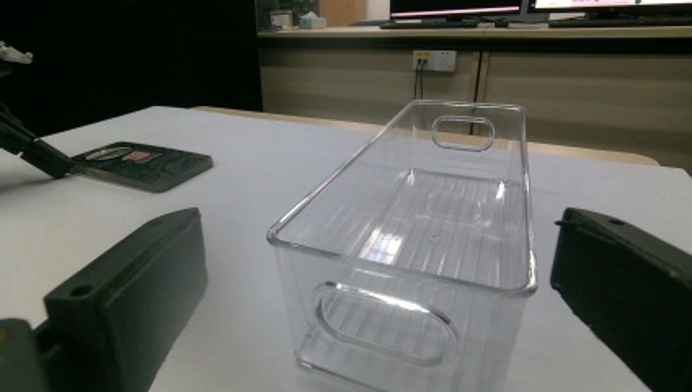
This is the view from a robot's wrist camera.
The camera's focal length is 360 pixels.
**Question:** Give me the depth of the empty bin at x=408, y=245. Report lengths in mm. Digits only.
**Answer:** 260

**Question:** Give me the depth of pixel x=216, y=154. Report lengths in mm. Digits only.
**Answer:** 437

**Question:** Give me the depth of pixel x=296, y=157. Report lengths in mm. Digits only.
**Answer:** 420

**Question:** Give me the depth of pixel x=354, y=71. Report lengths in mm. Digits only.
**Answer:** 1587

